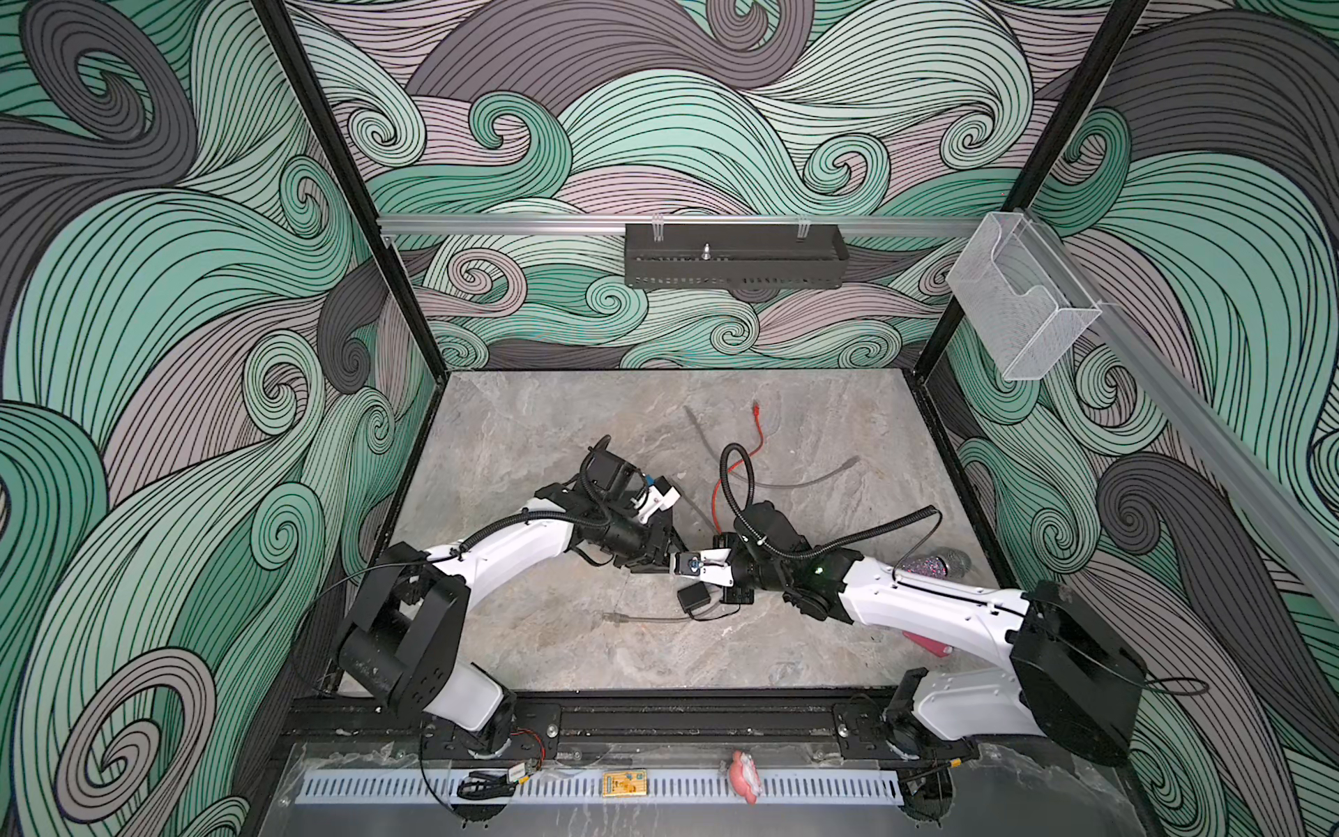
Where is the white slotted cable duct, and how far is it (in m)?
(319, 786), 0.707 m
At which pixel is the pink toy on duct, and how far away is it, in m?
(745, 776), 0.668 m
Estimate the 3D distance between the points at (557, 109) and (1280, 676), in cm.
120.5
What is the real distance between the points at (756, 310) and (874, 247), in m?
0.275
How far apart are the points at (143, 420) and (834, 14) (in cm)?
104.4
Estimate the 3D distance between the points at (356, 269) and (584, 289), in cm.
44.1
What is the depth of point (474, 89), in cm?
82.5
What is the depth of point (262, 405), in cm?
72.6
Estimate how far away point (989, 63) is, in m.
0.794
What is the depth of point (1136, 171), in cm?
73.6
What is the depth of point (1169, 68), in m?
0.687
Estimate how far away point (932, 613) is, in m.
0.505
